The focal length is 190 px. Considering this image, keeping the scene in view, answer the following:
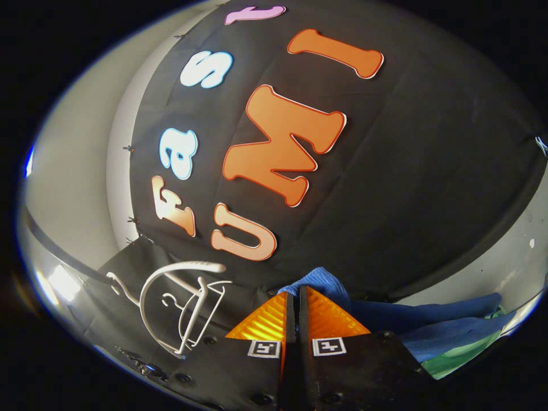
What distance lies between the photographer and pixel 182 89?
0.515 m

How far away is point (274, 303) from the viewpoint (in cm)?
10.4

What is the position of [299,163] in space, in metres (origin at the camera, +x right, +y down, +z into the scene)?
(0.077, -0.148, 0.549)

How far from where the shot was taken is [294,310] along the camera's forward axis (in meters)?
0.099

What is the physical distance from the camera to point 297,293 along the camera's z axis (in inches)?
4.82

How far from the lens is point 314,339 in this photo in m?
0.060

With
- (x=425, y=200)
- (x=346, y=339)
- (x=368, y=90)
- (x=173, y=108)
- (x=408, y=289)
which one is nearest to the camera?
(x=346, y=339)

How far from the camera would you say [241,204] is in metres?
0.683

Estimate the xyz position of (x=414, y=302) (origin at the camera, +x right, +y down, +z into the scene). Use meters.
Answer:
(0.918, 0.744, 0.781)

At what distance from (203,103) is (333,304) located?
71.6cm

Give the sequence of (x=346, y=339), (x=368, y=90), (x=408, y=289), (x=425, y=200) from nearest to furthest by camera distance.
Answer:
1. (x=346, y=339)
2. (x=368, y=90)
3. (x=425, y=200)
4. (x=408, y=289)

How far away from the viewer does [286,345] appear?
59mm

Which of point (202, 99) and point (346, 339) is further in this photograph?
point (202, 99)

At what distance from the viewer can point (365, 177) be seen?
20.70 inches

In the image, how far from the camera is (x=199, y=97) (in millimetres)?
518

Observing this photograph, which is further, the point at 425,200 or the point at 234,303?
the point at 234,303

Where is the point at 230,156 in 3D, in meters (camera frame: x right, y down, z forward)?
(-0.151, -0.192, 0.598)

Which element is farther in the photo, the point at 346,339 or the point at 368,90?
the point at 368,90

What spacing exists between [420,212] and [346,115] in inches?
18.67

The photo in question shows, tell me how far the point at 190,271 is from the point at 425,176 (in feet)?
4.247

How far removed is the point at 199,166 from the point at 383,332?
735mm

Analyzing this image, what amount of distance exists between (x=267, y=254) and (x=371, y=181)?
0.548m

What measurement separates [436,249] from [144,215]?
162.4cm
